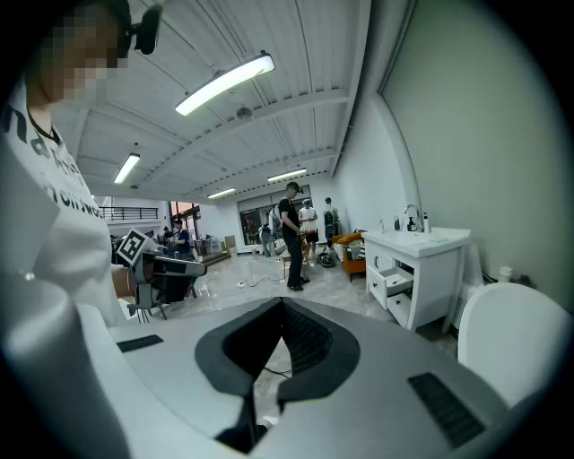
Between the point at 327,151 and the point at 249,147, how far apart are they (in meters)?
1.990

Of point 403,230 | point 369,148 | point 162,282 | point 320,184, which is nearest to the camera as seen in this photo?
point 162,282

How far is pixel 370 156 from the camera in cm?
171.2

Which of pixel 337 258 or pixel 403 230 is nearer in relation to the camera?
pixel 403 230

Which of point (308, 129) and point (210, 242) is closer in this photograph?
point (308, 129)

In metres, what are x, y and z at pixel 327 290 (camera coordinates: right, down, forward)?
(0.608, 0.852, 1.780)

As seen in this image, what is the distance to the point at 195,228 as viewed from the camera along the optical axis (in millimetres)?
4609

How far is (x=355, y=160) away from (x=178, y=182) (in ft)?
15.365

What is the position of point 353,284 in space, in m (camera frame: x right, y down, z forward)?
(1.008, 0.789, 1.783)

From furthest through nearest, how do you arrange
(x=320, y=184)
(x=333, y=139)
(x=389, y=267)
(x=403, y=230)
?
1. (x=320, y=184)
2. (x=333, y=139)
3. (x=403, y=230)
4. (x=389, y=267)

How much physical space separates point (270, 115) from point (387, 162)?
5.655 feet

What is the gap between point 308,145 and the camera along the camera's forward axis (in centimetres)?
295.4

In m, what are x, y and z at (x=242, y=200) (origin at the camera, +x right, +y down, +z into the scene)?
(-1.492, -1.075, 4.611)

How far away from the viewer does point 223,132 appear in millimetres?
1788

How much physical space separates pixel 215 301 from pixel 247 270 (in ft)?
4.842

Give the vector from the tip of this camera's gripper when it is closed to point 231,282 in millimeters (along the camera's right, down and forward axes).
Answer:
(-1089, 1026, 2496)

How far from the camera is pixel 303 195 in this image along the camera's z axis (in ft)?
14.989

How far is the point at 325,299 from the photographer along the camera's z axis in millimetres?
1584

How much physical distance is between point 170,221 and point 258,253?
3.793 meters

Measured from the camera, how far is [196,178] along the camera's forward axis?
11.354ft

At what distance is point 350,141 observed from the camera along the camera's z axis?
233.9cm

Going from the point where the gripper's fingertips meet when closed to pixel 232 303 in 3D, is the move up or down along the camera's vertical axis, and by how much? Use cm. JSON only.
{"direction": "down", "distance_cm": 102.9}

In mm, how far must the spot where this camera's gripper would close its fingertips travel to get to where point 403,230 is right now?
1625

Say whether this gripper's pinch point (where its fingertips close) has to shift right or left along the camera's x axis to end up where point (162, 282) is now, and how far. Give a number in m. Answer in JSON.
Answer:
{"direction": "left", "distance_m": 0.238}

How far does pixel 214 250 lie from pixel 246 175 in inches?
116.49

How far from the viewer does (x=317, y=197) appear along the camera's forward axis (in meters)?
4.468

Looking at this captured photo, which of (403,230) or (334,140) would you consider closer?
(403,230)
